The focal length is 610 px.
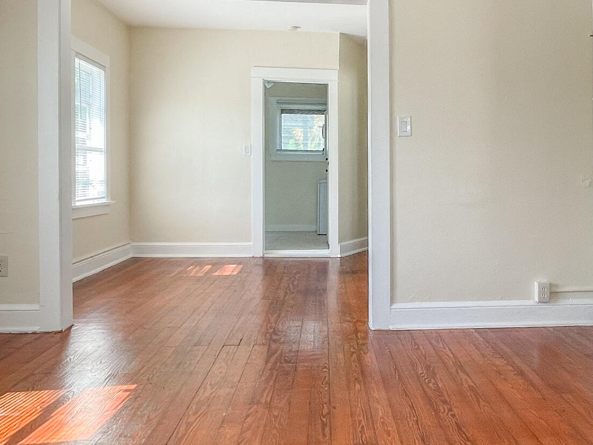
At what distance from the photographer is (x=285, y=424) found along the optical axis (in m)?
2.25

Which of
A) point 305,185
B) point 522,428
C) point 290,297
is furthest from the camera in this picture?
point 305,185

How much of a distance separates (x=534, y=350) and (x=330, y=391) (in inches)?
45.7

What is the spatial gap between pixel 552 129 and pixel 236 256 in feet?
14.1

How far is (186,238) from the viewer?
7.16 meters

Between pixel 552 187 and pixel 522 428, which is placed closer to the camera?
pixel 522 428

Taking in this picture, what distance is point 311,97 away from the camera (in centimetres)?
943

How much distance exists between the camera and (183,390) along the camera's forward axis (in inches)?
105

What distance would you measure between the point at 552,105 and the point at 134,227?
197 inches

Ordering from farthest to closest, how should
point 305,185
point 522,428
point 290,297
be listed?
point 305,185
point 290,297
point 522,428

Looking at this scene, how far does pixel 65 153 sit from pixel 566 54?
9.81 ft

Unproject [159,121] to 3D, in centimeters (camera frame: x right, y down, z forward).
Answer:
(-143, -113, 707)

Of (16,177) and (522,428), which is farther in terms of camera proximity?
(16,177)

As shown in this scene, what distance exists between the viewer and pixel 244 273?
5.90 m

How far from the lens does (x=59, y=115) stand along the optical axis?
3726mm

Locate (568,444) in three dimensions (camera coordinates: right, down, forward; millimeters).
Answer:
(898, 726, 1925)

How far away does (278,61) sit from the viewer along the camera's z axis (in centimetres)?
693

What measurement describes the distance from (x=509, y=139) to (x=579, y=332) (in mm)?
1196

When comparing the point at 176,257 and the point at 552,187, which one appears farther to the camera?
the point at 176,257

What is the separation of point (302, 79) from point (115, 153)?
6.91ft

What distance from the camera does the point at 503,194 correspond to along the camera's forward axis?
351 cm

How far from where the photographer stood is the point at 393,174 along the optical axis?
11.6 feet

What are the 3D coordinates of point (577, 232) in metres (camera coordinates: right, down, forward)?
(1.71, 0.06, 3.49)
